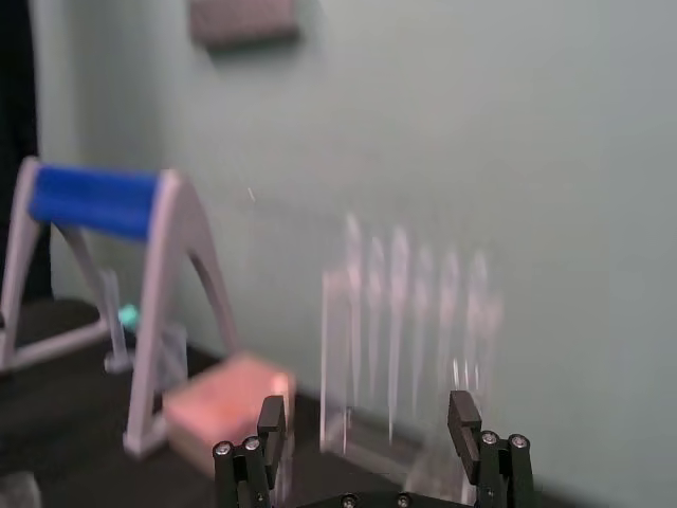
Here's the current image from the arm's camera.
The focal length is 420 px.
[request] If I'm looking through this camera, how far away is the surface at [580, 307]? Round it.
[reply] Approx. 0.58 m.
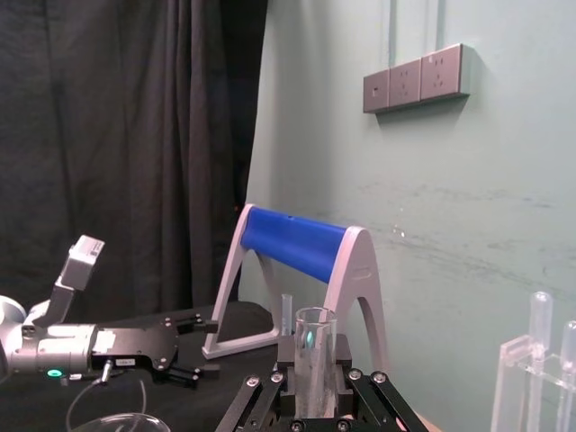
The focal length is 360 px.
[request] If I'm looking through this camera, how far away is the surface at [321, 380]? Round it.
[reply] Approx. 0.15 m.
